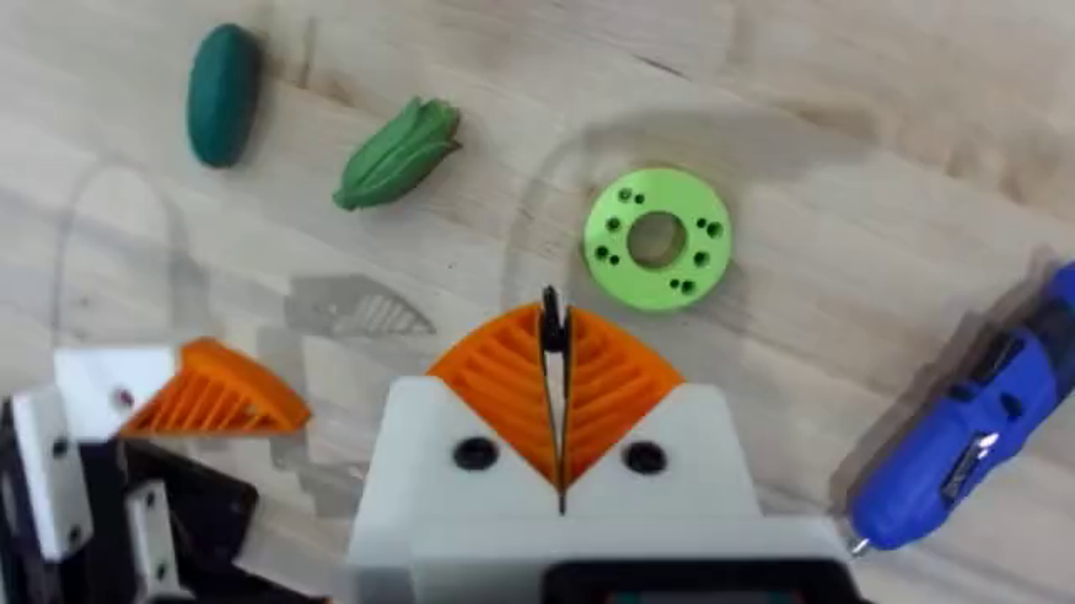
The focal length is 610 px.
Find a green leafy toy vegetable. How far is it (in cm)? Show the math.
Position in the image: (400, 153)
Endpoints: (344, 207), (453, 107)
Size in the image = sqrt((453 - 344)**2 + (207 - 107)**2) = 148 px
Physical size ~ 9.1 cm
Depth = focal length * physical size / size in the image = 610 * 9.1 / 148 = 37.5 cm
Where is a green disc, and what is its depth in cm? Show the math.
Position in the image: (655, 190)
Endpoints: (585, 239), (729, 239)
Size in the image = 729 - 585 = 144 px
Physical size ~ 8.7 cm
Depth = focal length * physical size / size in the image = 610 * 8.7 / 144 = 36.9 cm
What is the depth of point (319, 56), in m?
0.39
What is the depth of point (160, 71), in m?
0.41
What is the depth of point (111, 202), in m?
0.43
